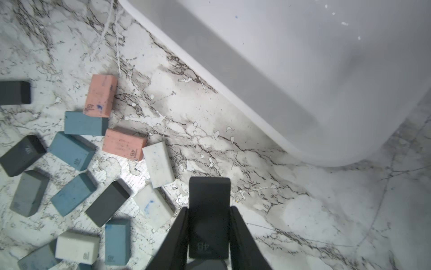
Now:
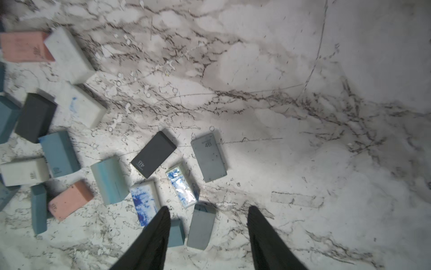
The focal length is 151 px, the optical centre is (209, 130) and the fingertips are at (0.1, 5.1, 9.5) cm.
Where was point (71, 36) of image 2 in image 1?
[165, 148]
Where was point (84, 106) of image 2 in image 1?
[157, 211]
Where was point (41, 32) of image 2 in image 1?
[143, 140]
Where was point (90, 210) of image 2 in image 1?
out of view
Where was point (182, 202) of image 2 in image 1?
out of view
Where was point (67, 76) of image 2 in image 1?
[151, 180]
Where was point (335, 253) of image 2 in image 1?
out of view
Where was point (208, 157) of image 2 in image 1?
out of view
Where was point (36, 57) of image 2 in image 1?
[131, 157]
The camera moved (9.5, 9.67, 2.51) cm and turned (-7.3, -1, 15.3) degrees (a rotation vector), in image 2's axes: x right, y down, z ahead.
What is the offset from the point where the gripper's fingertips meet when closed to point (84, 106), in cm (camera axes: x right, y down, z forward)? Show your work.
Match in image 1: (157, 211)
Lens distortion: small
Corrected for the turn = (157, 211) rotated by (7.3, 1, -15.3) degrees = (182, 197)
Disparity in x = 182 - 84 = 98 px
Pixels from centre = 182 - 209 = -27 px
Depth = (focal length * move right - pixels from centre * move ahead) / disparity = (151 * 9.5 - (-27) * 2.51) / 98 = (1434.5 - (-67.77)) / 98 = 1502.27 / 98 = 15.3 cm
Right of the camera ≈ -12.8 cm
Down from the camera ≈ -2.2 cm
From the fingertips = (right, down, depth) - fingertips = (-12.8, -2.2, 15.3) - (0.1, 5.1, 9.5) = (-12.9, -7.3, 5.8) cm
Between the fingers? no
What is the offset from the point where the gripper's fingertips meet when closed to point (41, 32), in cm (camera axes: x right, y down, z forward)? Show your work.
Match in image 1: (143, 140)
Lens distortion: small
Corrected for the turn = (143, 140) rotated by (7.3, 1, -15.3) degrees = (149, 137)
Disparity in x = 149 - 41 = 108 px
Pixels from centre = 149 - 209 = -60 px
Depth = (focal length * move right - pixels from centre * move ahead) / disparity = (151 * 9.5 - (-60) * 2.51) / 108 = (1434.5 - (-150.6)) / 108 = 1585.1 / 108 = 14.7 cm
Right of the camera ≈ -16.5 cm
Down from the camera ≈ -8.9 cm
From the fingertips = (right, down, depth) - fingertips = (-16.5, -8.9, 14.7) - (0.1, 5.1, 9.5) = (-16.6, -14.0, 5.2) cm
Between the fingers? no
